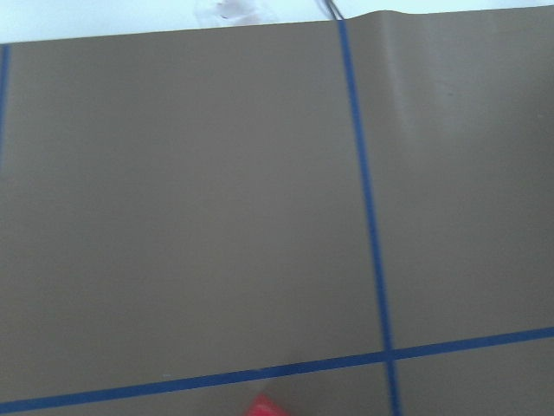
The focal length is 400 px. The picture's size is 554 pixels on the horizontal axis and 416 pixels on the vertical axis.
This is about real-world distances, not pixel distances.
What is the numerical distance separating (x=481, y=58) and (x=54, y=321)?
57.1 centimetres

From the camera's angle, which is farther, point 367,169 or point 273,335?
point 367,169

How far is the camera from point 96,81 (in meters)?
0.456

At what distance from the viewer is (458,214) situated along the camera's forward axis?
1.479 feet

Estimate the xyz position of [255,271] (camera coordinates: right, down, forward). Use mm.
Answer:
(-22, 65, 421)

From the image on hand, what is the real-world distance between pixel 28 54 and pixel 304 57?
319 millimetres

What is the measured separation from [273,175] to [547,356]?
13.76 inches

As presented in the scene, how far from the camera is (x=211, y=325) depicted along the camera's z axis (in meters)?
0.407

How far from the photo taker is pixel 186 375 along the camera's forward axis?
0.394 metres

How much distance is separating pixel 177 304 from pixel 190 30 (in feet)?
1.044

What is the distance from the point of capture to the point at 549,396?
0.414 metres

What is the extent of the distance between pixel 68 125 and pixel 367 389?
423 millimetres

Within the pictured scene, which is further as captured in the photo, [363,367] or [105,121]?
[105,121]

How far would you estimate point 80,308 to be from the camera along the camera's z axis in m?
0.401

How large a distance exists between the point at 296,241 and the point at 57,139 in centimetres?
28.3

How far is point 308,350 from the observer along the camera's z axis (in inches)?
16.03

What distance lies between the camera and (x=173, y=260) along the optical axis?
16.47 inches

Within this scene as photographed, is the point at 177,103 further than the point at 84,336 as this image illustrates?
Yes

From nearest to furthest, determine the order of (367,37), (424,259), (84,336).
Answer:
(84,336) < (424,259) < (367,37)

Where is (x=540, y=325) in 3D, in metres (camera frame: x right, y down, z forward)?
(0.283, 0.124, 0.429)

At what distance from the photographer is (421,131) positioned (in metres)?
0.471

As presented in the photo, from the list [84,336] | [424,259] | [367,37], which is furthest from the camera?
[367,37]

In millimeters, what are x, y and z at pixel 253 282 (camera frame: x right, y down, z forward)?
(-25, 76, 419)
